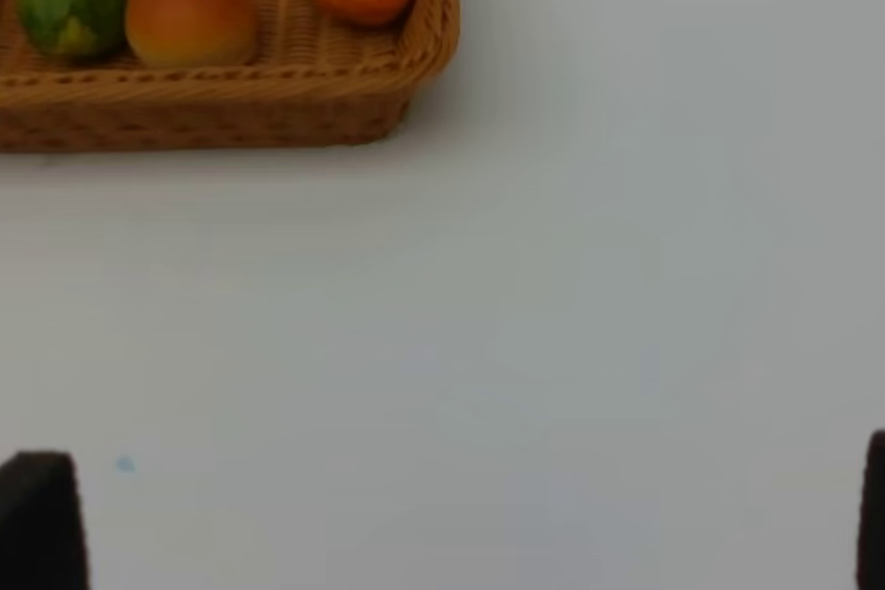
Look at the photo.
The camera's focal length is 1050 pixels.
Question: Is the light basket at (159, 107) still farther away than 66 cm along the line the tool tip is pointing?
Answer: no

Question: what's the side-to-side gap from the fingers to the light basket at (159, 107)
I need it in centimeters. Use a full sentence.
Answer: The horizontal offset in the image from the tool tip to the light basket at (159, 107) is 13.5 cm to the left.

